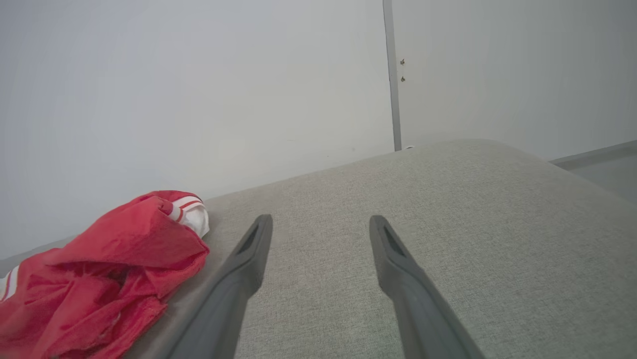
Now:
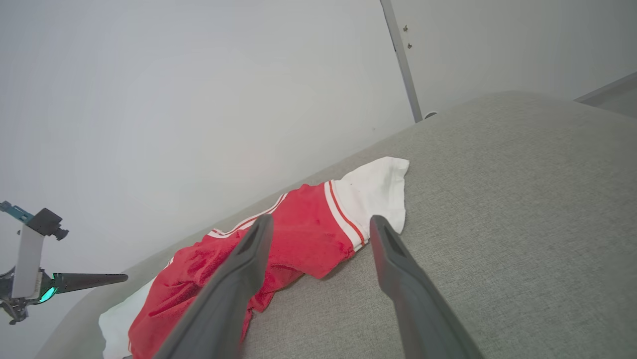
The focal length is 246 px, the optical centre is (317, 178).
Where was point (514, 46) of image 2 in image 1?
[495, 103]
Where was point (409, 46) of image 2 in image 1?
[402, 79]
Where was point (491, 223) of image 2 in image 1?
[461, 258]
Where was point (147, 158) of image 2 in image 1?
[106, 124]
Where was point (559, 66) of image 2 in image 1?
[530, 131]
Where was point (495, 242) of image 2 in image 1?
[463, 278]
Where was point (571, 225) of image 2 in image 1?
[538, 273]
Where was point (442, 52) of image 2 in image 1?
[431, 92]
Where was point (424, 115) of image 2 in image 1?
[404, 147]
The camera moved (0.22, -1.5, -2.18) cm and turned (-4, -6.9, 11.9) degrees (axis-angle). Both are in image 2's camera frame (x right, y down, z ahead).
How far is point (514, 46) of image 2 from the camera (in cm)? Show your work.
Same point in image 1: (495, 103)
Lens distortion: too large to triangulate
Estimated depth: about 57.5 cm
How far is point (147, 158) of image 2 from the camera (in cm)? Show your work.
Same point in image 1: (106, 124)
Lens distortion: too large to triangulate
Estimated depth: about 55.7 cm
